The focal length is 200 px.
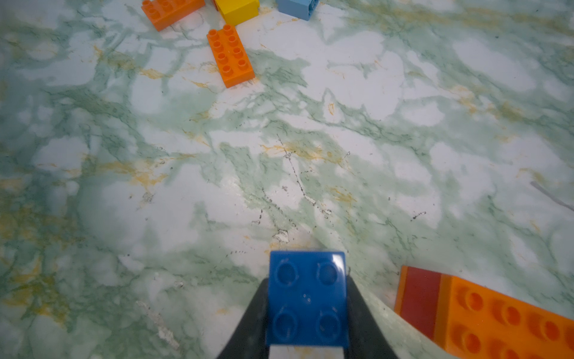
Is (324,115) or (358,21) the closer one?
(324,115)

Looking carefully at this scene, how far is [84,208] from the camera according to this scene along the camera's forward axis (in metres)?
0.172

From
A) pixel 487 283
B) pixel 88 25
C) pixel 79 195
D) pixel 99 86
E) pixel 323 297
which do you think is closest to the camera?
pixel 323 297

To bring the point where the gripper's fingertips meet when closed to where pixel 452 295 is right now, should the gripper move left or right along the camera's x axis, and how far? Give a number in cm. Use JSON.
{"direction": "right", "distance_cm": 7.2}

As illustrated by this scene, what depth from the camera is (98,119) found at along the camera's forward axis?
0.198 metres

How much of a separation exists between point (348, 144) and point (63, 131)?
27.7cm

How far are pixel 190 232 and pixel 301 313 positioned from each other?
0.410 feet

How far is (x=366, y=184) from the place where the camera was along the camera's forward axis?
6.92 inches

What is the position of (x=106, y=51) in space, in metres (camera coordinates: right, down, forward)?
(-0.216, -0.130, 0.225)

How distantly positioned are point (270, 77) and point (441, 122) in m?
0.175

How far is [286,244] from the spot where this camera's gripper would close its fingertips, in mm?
68

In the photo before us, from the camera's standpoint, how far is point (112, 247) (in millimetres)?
162

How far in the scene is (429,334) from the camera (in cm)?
10.8

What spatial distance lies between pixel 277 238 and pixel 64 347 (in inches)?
6.46

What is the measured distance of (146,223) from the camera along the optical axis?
16.8cm

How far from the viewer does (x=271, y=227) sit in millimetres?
166

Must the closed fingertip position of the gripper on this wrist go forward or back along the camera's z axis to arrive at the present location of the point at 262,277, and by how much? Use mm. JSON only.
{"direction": "forward", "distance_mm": 60}

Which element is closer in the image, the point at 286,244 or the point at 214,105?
the point at 286,244

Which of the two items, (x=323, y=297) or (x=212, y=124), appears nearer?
(x=323, y=297)

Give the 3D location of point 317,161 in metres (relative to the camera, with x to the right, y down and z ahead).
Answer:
(0.017, -0.012, 0.183)

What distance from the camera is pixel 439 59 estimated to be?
0.217 meters

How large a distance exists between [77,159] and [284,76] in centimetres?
21.0

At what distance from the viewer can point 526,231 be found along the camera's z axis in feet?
0.534

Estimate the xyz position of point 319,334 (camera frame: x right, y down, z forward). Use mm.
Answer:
(8, 56, 76)

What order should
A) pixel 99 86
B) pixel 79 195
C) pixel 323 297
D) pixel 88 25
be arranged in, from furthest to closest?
pixel 88 25 → pixel 99 86 → pixel 79 195 → pixel 323 297

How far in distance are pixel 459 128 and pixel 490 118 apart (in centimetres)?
3.5

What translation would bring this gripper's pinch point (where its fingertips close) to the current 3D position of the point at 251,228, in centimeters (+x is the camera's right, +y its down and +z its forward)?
(-4.4, -1.0, 7.1)
